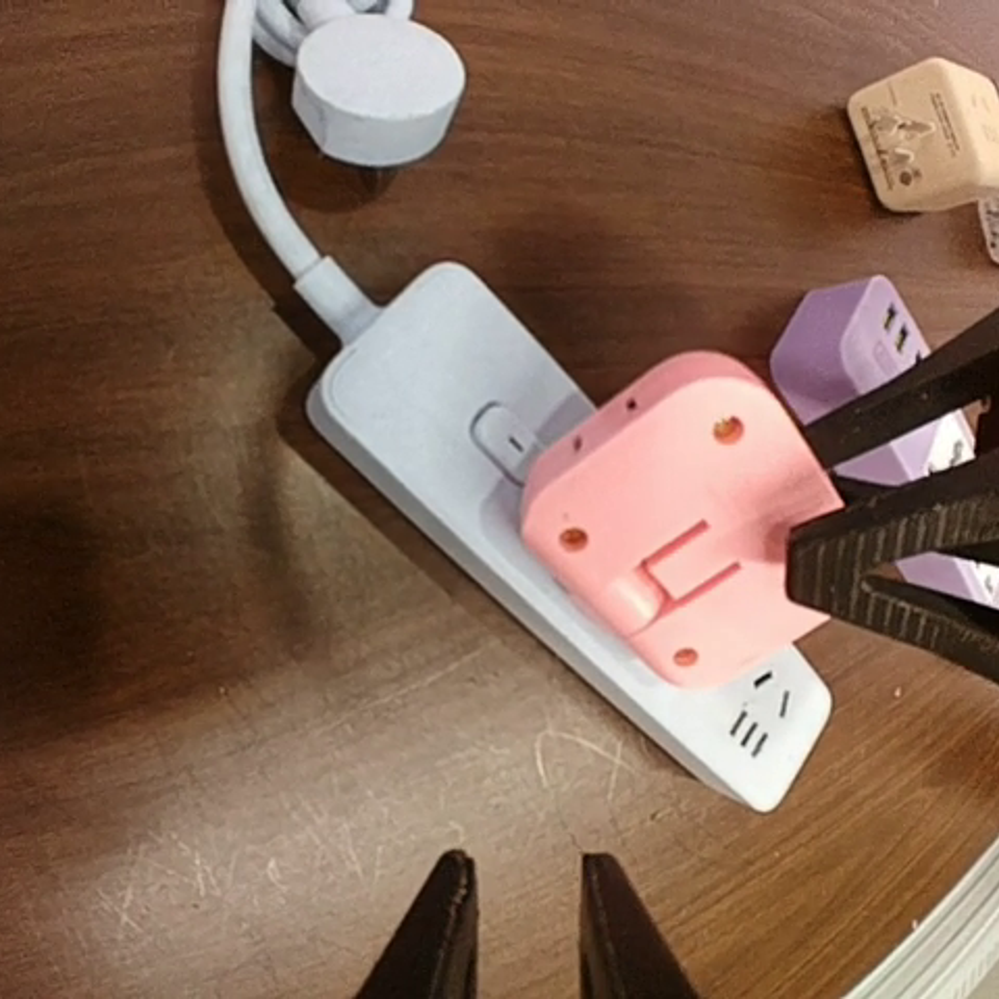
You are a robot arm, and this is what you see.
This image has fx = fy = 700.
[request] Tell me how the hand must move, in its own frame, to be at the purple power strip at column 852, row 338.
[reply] Right: 10.1 cm, up: 5.7 cm, forward: 14.3 cm.
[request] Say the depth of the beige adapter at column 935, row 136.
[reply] Roughly 22.1 cm.
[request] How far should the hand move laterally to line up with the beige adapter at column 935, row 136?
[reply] Right: 16.4 cm.
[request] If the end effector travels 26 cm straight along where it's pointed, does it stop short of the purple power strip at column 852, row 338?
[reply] No.
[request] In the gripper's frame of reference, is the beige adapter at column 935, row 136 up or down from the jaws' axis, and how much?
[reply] Up: 13.7 cm.
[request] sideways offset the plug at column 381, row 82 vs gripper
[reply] Left: 3.1 cm.
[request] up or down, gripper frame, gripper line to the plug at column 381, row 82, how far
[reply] Up: 11.8 cm.
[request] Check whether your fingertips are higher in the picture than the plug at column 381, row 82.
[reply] No.
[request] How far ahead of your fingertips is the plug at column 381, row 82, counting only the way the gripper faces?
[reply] Roughly 8.6 cm.
